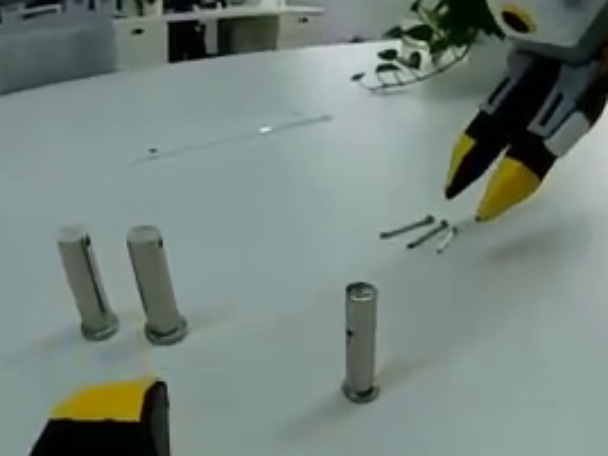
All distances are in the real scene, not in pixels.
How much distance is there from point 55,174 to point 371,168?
350 mm

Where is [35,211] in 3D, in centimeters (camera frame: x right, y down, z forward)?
(-25.9, -0.9, 40.4)

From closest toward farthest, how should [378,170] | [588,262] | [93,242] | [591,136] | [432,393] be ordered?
[432,393]
[588,262]
[93,242]
[378,170]
[591,136]

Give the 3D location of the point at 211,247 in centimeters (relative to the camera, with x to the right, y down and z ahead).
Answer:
(-7.0, 1.5, 35.4)

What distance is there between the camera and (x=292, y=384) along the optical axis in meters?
0.234

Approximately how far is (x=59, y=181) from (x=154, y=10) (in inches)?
124.31

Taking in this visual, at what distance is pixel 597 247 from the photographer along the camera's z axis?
1.085ft

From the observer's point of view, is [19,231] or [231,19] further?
[231,19]

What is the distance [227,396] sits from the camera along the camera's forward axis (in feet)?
0.749

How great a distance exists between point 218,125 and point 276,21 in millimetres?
2877

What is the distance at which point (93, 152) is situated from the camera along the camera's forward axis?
54.0cm

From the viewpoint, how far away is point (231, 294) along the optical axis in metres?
0.303

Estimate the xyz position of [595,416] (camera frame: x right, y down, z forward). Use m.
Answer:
(0.138, 0.099, 0.192)

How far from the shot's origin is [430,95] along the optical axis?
0.780m

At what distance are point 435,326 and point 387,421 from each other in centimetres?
7.7

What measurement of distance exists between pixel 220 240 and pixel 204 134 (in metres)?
0.272

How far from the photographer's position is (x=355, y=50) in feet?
4.185

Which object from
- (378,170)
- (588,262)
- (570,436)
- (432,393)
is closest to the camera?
(570,436)

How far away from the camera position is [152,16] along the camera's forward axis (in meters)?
2.890

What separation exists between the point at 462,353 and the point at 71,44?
1.080 metres

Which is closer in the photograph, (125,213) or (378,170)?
(125,213)

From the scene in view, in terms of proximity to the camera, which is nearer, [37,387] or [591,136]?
[37,387]

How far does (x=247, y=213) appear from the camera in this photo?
40.0 centimetres
